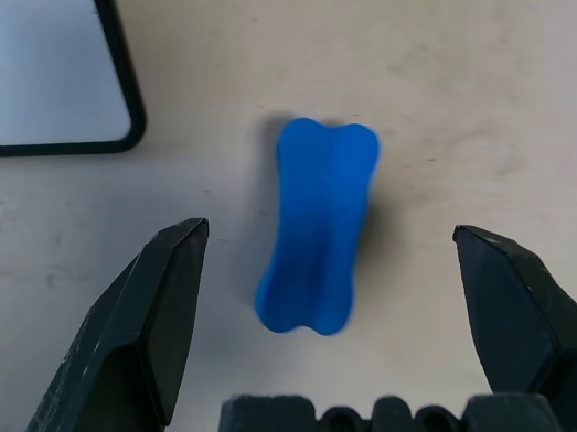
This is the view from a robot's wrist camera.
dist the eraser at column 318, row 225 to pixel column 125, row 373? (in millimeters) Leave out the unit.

78

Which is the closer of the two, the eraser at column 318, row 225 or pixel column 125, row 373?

pixel column 125, row 373

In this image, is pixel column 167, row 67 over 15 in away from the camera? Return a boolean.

False

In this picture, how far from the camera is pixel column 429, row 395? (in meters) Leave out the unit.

0.152

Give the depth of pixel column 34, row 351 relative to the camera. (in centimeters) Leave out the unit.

16.6

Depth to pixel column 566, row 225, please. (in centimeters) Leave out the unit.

14.9

